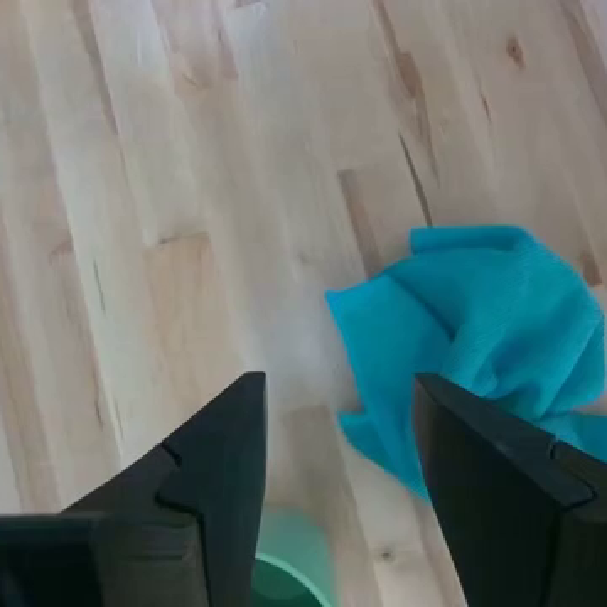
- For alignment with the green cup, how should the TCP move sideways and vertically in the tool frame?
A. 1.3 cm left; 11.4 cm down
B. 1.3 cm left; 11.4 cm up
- A
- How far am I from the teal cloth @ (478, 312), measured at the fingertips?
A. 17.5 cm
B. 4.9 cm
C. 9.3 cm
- A
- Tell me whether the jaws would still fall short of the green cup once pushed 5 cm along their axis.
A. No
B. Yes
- B
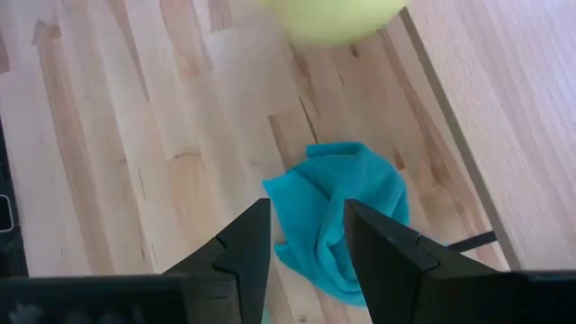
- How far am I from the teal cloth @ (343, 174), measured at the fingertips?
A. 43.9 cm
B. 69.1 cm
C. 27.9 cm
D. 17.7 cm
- D
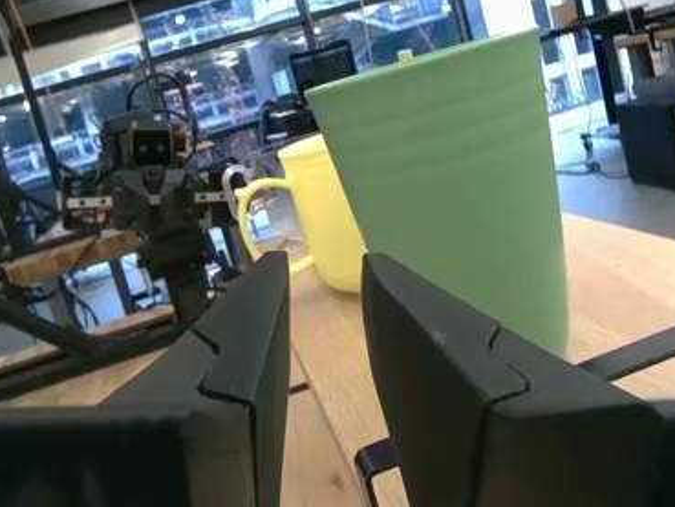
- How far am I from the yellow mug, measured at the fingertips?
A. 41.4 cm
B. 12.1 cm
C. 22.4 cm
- C
